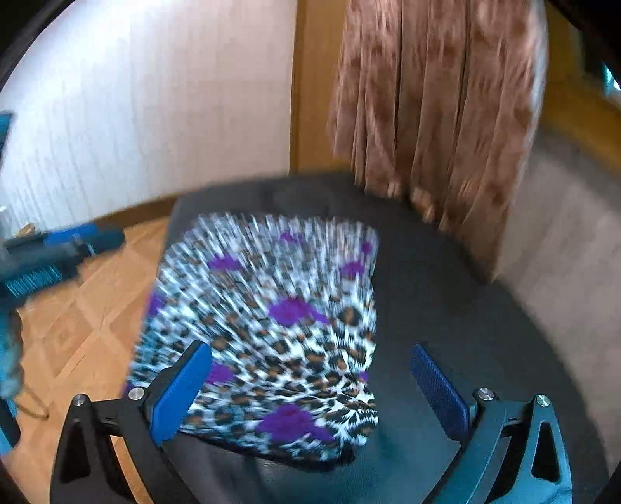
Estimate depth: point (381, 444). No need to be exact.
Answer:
About 17 centimetres from the camera.
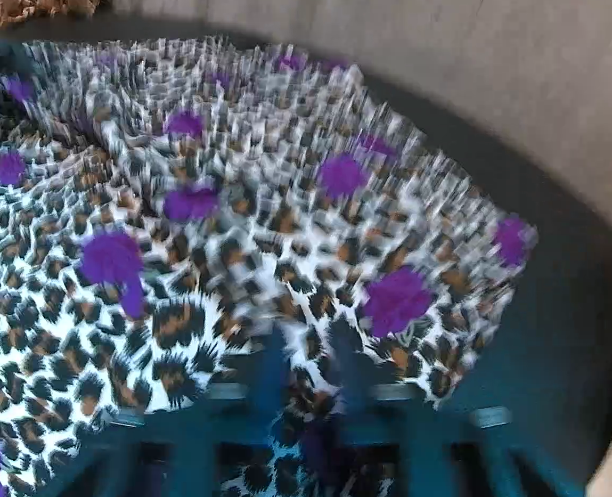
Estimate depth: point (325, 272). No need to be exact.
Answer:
About 14 centimetres from the camera.
